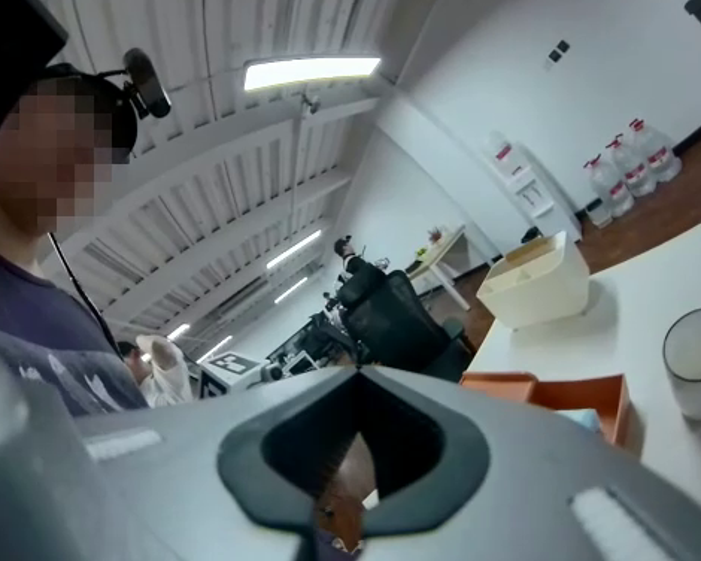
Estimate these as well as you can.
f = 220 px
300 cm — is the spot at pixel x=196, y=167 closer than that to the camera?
Yes
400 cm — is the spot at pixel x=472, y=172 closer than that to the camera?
Yes
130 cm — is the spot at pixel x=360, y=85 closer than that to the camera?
No
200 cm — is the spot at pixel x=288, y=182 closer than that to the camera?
No
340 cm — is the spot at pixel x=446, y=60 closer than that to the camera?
Yes
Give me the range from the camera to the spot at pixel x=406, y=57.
Maybe 183.4 cm.
